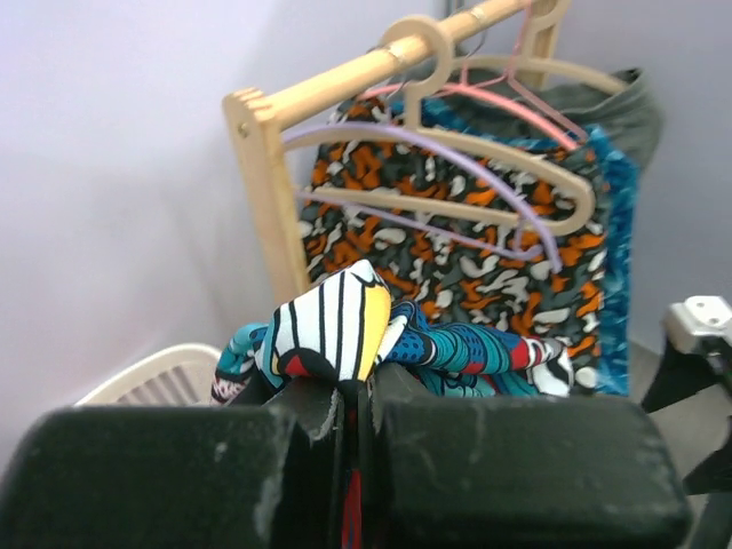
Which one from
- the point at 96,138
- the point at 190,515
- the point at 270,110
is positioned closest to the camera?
the point at 190,515

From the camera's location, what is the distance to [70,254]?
550 mm

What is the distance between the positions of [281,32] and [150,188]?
0.920ft

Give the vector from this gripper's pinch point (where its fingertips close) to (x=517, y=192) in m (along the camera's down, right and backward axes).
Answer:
(-0.129, 0.202, -0.441)

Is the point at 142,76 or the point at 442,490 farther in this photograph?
the point at 142,76

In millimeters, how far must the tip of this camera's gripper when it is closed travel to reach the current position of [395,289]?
667

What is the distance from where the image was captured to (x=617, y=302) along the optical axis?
73.4 cm

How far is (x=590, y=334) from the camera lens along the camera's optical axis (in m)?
0.685

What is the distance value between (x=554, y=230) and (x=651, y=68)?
321mm

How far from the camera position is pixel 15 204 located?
19.17 inches

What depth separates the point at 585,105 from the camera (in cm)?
64.8

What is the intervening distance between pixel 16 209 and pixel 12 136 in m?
0.080

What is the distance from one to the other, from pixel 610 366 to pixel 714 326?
462mm

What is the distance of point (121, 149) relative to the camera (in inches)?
21.21

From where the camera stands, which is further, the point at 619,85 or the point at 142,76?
the point at 619,85

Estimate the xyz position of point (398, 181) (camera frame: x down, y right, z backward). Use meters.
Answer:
(-0.143, 0.047, -0.671)

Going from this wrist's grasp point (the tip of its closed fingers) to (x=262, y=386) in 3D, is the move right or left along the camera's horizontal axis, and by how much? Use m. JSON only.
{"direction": "left", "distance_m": 0.021}

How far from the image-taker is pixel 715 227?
0.683 meters

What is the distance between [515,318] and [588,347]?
0.115 metres

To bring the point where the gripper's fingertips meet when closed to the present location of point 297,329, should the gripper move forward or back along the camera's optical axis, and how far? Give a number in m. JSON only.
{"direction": "back", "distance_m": 0.045}

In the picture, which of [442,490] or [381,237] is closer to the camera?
[442,490]

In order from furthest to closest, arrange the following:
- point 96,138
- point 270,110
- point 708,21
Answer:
point 708,21, point 96,138, point 270,110

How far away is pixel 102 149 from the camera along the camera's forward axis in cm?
52.4

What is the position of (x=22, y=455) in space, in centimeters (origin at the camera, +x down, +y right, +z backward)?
(1.3, -2.5, -3.2)

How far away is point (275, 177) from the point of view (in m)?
0.356

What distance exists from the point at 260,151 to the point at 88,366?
48.8 centimetres

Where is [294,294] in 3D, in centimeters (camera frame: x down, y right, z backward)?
(1.7, -7.2, -44.9)
